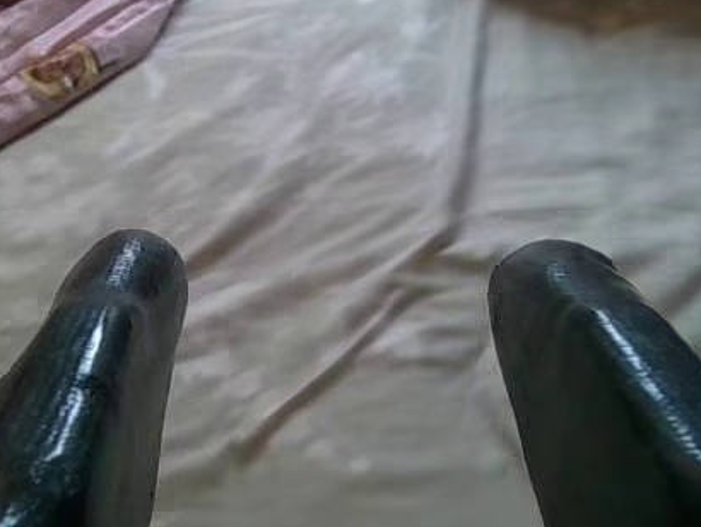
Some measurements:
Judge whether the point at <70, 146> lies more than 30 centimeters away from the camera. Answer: yes
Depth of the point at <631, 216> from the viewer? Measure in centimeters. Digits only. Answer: 48.7
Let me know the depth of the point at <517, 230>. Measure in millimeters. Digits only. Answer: 482
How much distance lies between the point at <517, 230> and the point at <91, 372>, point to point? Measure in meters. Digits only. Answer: 0.441
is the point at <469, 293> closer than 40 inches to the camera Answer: yes
